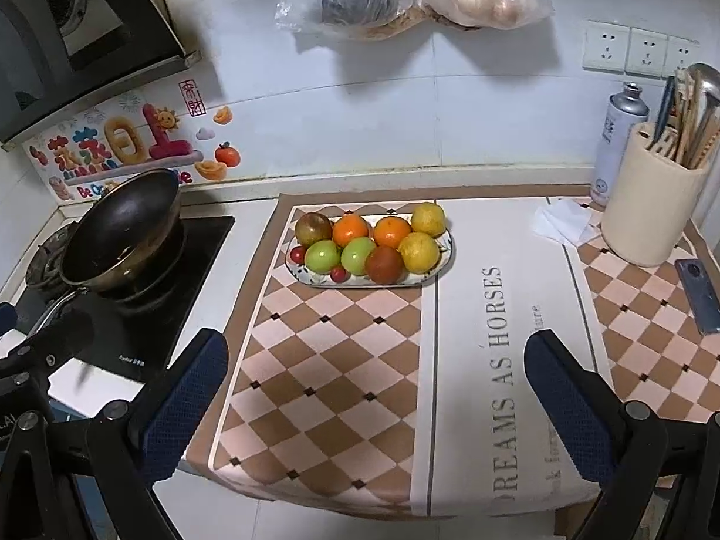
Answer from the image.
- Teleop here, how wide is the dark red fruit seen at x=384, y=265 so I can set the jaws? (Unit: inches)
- It measures about 2.2in.
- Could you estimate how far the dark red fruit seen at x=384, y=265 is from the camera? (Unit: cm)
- Approximately 51.0cm.
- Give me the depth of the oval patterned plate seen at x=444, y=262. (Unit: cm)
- Depth: 55.0cm.
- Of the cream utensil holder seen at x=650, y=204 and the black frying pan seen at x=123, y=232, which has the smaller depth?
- The cream utensil holder is nearer the lens.
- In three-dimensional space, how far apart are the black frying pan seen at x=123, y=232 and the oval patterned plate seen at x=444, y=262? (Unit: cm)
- roughly 67.0cm
